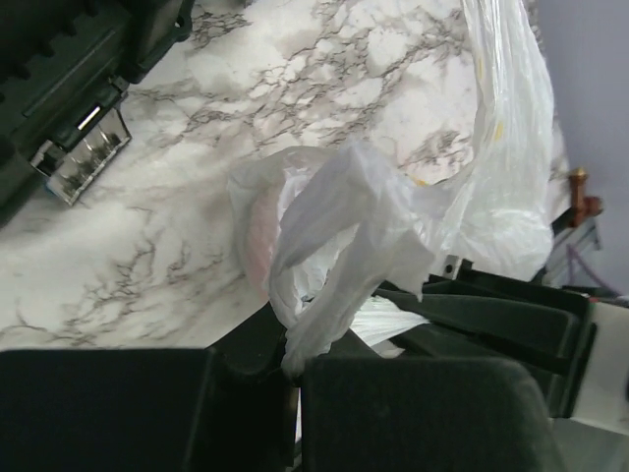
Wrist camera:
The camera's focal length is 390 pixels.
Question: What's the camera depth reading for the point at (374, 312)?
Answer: 19.4 cm.

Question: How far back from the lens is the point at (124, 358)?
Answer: 3.4 cm.

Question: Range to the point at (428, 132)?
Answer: 48.1 cm.

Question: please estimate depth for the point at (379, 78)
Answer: 43.6 cm.

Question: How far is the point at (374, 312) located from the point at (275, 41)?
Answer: 28.7 cm.

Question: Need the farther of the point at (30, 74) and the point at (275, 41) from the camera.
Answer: The point at (275, 41).

